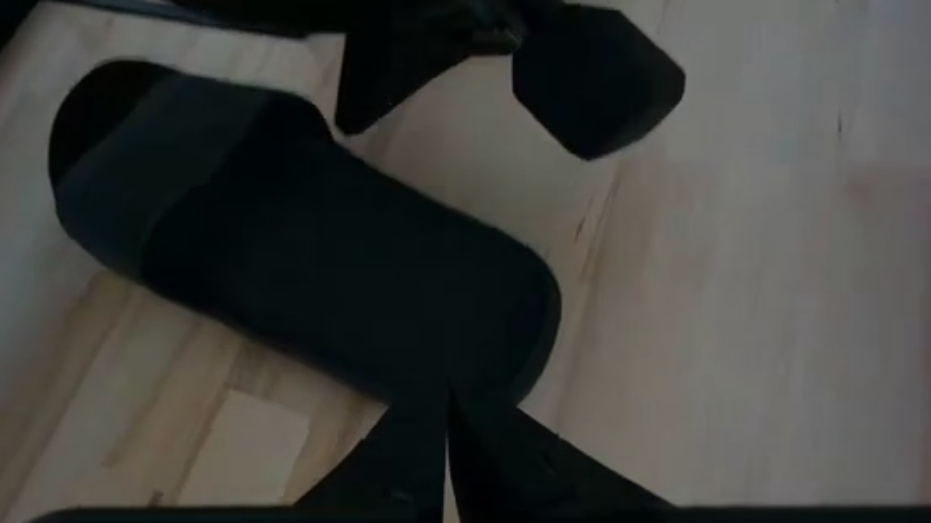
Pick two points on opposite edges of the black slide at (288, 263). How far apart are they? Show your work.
Real size ≈ 9.6 cm
Endpoints: (254, 335), (344, 148)
Size in pixels = √((344 - 254)² + (335 - 148)²) = 208 px
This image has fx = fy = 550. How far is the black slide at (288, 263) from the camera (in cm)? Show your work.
Distance = focal length · real size / size in pixels = 550 · 9.6 / 208 = 25.4 cm
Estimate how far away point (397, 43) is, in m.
0.204
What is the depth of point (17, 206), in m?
0.295
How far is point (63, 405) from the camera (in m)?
0.248
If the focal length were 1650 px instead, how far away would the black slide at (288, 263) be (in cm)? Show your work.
Distance = focal length · real size / size in pixels = 1650 · 9.6 / 208 = 76.2 cm
